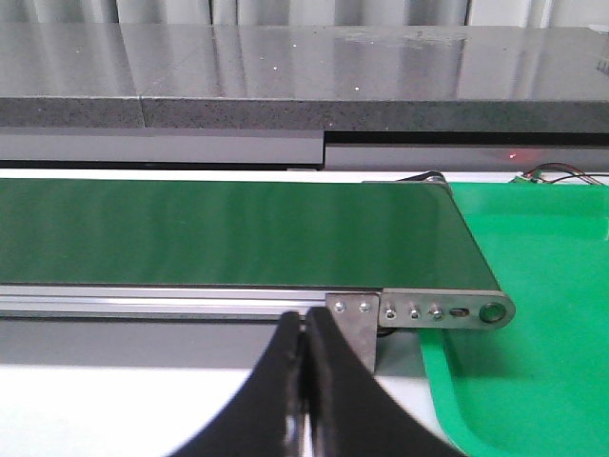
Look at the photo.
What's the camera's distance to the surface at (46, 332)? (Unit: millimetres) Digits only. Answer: 354
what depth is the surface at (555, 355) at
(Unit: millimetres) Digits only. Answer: 330
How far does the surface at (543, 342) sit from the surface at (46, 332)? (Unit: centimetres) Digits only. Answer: 37
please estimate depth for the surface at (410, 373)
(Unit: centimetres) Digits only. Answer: 32
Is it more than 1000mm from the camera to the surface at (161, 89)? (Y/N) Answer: N.
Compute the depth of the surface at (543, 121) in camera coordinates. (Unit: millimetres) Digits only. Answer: 563
